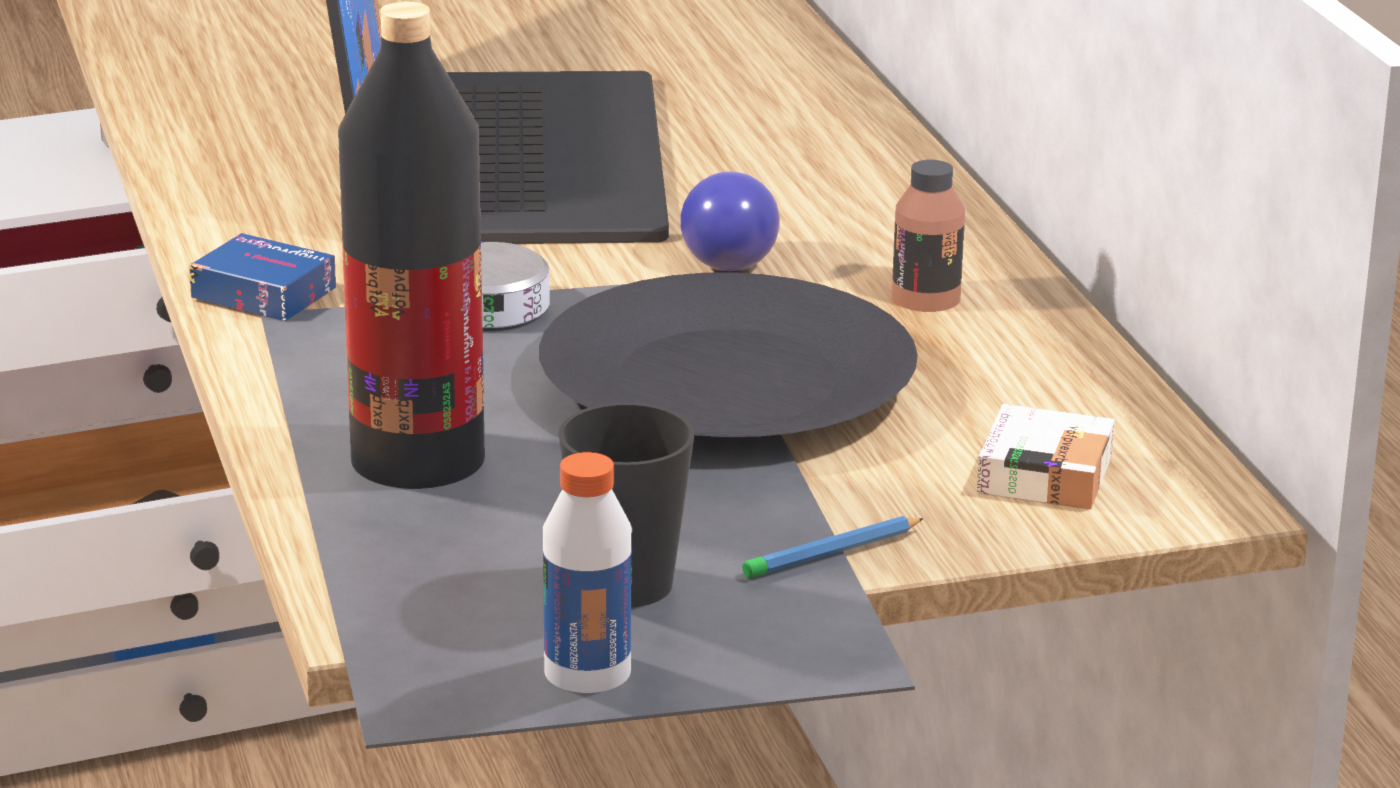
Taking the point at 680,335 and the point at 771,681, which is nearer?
the point at 771,681

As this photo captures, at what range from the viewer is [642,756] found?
10.814 ft

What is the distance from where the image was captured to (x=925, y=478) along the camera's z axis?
2175 mm

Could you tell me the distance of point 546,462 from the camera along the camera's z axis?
7.162 ft

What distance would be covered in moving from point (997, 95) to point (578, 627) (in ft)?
2.78

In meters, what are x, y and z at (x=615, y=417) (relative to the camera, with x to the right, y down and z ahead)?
(-0.052, 0.014, 2.029)

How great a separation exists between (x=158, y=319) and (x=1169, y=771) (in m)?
1.11

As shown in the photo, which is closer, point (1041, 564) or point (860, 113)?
point (1041, 564)

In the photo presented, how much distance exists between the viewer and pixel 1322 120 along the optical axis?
2067 mm

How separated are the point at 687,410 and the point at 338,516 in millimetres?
266

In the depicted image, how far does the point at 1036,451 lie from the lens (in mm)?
2150

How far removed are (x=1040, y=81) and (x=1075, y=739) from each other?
0.52 m

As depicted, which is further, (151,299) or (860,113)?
(151,299)

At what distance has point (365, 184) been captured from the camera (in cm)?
206.1

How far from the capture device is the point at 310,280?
238.9 cm

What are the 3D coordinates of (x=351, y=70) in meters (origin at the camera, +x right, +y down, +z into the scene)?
(-0.257, -0.239, 2.451)

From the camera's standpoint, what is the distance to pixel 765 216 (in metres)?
2.43
